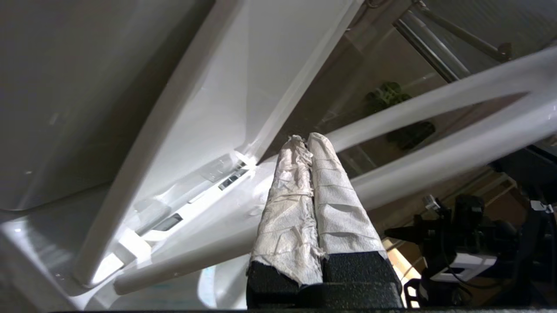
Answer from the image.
Prompt: Figure out whether the point at x=407, y=26 or the point at x=482, y=254 is nearer the camera.
Response: The point at x=482, y=254.

Prompt: distance camera the point at x=419, y=296
Measure in cm.
Response: 67.9 centimeters.

Prompt: Estimate the camera's range to the point at x=406, y=28. Measure in cm.
Response: 133.2 centimeters.

